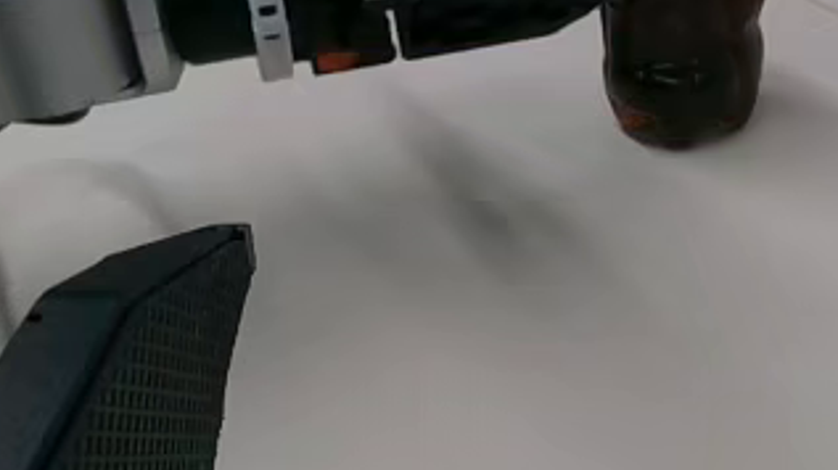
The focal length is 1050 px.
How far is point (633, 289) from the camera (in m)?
0.350
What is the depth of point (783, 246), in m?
0.360
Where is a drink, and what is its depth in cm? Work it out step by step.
Pixel: (680, 19)
Edges: (604, 30), (760, 30)
Span in the image = 760 − 604 = 156 px
Actual span ≈ 5.9 cm
Distance from the camera = focal length × actual span / span in the image = 1050 × 5.9 / 156 = 39.7 cm
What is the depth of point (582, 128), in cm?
43.3
